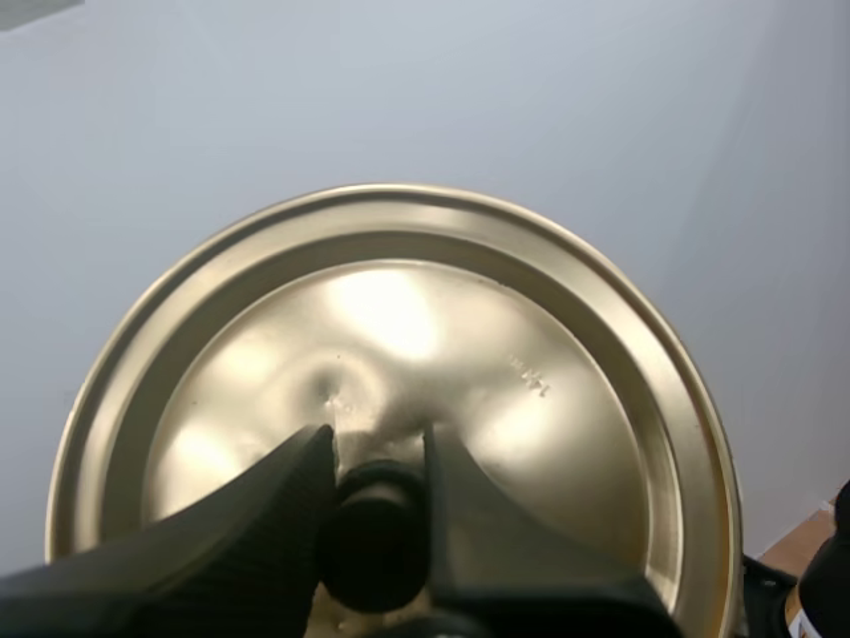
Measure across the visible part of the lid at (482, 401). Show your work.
Real span ≈ 16.5 cm
Edges: (101, 355), (722, 431)
Span in the image = √((722 - 101)² + (431 - 355)²) = 626 px
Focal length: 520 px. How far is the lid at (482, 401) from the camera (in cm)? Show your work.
Depth = focal length · real span / span in the image = 520 · 16.5 / 626 = 13.7 cm
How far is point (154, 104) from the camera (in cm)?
38.9
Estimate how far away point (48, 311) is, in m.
0.386
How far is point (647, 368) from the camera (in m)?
0.135
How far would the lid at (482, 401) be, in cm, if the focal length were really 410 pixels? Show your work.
Depth = focal length · real span / span in the image = 410 · 16.5 / 626 = 10.8 cm
